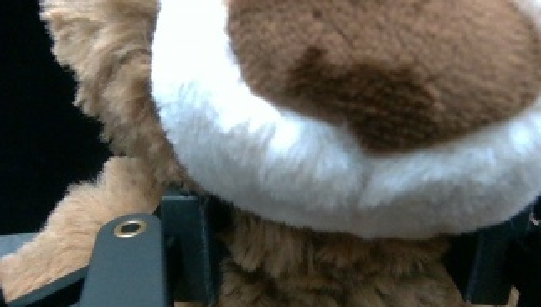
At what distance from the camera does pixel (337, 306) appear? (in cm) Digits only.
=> 8.0
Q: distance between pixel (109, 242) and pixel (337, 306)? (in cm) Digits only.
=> 4.9
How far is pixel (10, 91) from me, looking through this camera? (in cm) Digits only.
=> 104.1
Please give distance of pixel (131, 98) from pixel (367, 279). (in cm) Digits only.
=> 6.4
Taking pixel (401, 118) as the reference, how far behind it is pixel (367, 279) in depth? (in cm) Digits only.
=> 2.8
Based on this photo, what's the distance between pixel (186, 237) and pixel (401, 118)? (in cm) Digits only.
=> 5.2
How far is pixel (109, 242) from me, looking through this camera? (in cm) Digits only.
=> 7.3
